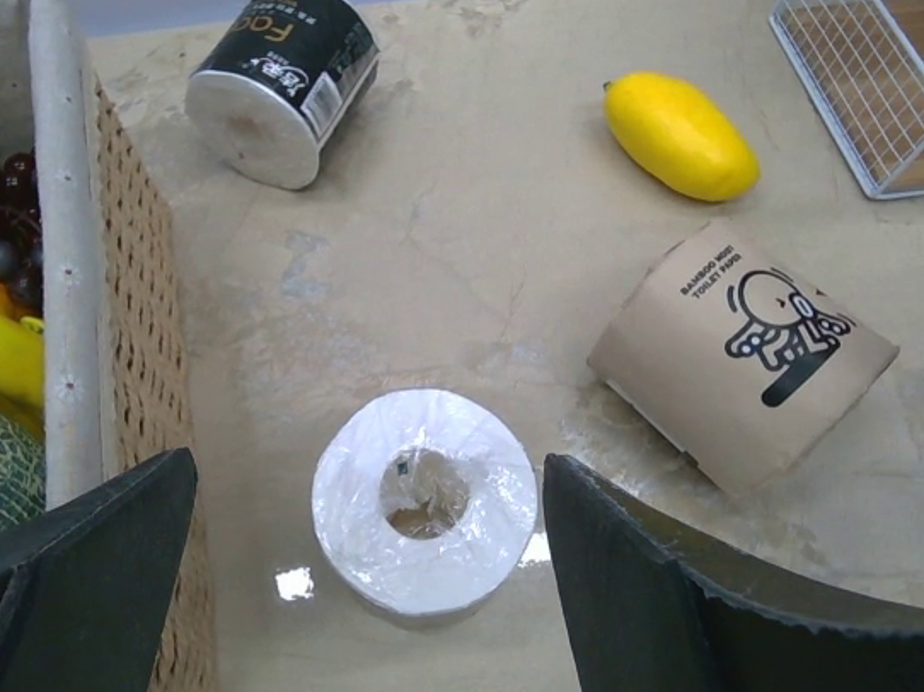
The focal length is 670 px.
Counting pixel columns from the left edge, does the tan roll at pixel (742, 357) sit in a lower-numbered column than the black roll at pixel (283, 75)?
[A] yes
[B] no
B
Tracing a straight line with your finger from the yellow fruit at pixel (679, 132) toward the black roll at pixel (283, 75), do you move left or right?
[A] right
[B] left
B
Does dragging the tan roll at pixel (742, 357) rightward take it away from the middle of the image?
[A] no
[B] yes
B
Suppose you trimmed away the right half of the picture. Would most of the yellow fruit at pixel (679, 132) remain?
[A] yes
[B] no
B
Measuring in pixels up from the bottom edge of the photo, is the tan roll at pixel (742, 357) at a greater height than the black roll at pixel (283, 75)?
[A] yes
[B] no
B
